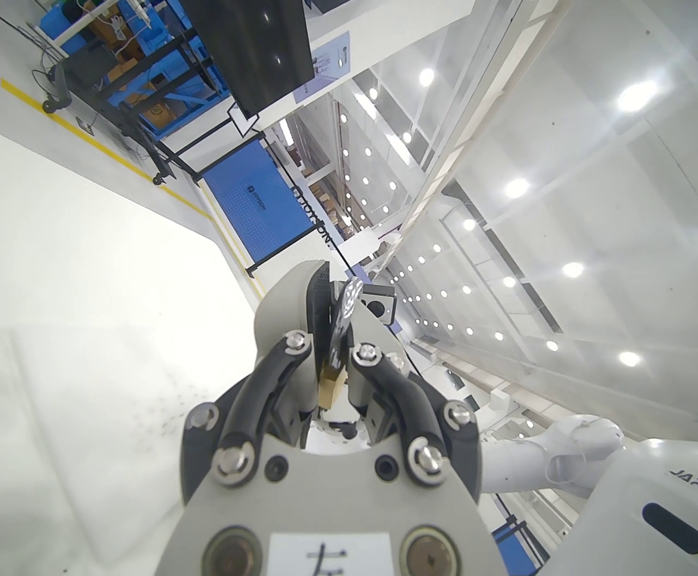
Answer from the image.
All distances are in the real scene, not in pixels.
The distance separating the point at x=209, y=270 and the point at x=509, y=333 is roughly 22.2 ft.
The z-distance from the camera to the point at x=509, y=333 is 19.1 ft.
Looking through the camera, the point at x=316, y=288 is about 0.4 ft away.
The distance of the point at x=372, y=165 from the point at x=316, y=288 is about 22.6 ft.
